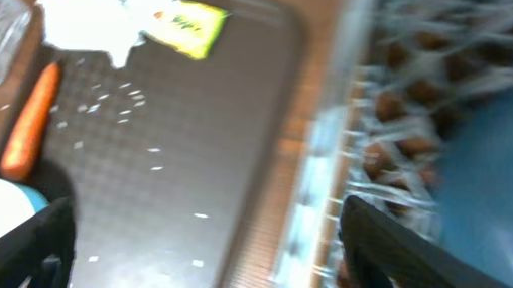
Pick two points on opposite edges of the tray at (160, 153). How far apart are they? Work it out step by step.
Actual size ≈ 25.6 cm
Opposite edges: (48, 124), (272, 148)
Size in the image = √((272 - 48)² + (148 - 124)²) = 225 px
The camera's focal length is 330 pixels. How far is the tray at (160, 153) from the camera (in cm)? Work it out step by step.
Distance from the camera = focal length · actual size / size in the image = 330 · 25.6 / 225 = 37.5 cm
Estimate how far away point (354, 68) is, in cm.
24.6
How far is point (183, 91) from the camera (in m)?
0.362
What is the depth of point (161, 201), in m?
0.344
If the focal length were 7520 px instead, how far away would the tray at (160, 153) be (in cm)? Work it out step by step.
Distance from the camera = focal length · actual size / size in the image = 7520 · 25.6 / 225 = 855.6 cm
